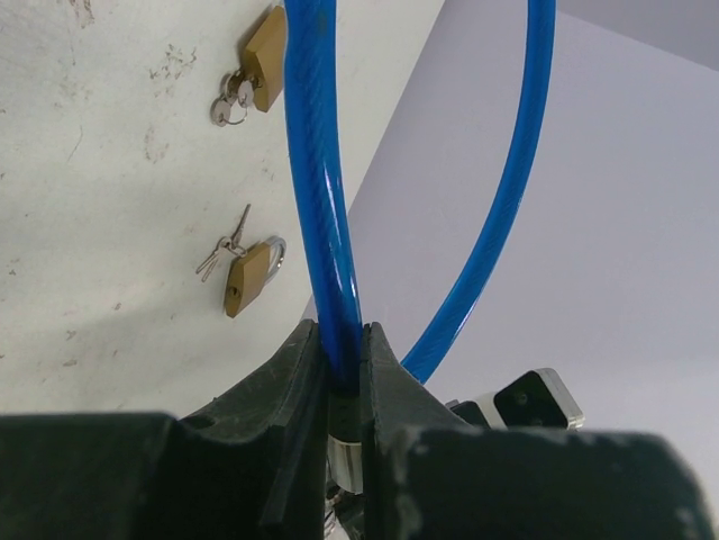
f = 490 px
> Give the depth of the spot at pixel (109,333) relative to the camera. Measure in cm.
33.0 cm
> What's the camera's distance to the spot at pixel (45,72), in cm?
20.4 cm
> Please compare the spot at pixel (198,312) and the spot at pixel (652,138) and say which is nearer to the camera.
the spot at pixel (198,312)
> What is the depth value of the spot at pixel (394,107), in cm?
75.7 cm
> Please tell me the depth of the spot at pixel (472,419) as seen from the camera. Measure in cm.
30.3 cm
